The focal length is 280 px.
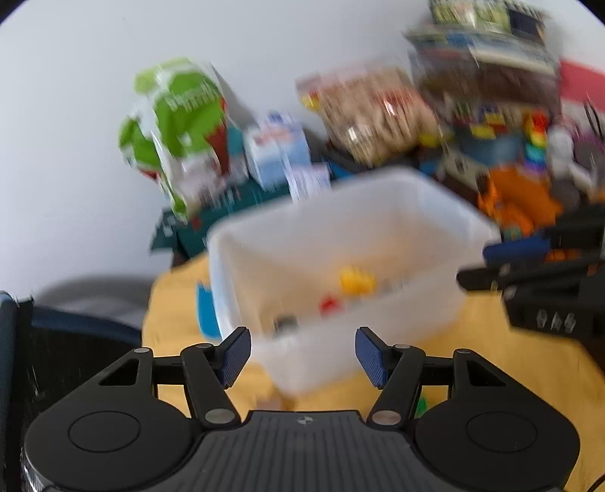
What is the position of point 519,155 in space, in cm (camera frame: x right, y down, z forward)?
(44.2, -22.9, 41.1)

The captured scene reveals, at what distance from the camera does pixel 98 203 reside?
1.781 ft

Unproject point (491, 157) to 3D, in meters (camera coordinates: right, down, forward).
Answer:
(0.402, -0.236, 0.465)

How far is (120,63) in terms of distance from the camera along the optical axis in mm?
366

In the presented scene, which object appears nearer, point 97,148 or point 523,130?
point 523,130

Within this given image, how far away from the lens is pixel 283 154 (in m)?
0.455

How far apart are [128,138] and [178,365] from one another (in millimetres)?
489

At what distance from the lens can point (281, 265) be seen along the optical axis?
0.361m

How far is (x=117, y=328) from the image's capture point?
561 millimetres

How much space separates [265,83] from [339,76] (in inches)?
6.40

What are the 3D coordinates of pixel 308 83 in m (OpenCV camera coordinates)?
(0.014, -0.398, 0.511)

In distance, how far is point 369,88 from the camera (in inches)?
17.76

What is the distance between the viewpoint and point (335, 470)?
1.71 inches

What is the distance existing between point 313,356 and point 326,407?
0.082 meters

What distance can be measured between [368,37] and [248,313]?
630mm

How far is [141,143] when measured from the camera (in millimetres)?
392

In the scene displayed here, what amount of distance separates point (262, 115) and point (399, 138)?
10.69 inches

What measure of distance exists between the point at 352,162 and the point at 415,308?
32.5cm

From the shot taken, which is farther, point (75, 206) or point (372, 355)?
point (75, 206)

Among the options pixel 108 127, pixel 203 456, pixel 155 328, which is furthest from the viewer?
pixel 108 127

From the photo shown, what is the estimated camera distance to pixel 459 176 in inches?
23.45

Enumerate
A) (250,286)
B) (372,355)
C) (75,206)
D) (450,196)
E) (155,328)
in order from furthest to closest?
(75,206)
(155,328)
(250,286)
(450,196)
(372,355)

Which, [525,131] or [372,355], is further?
[525,131]
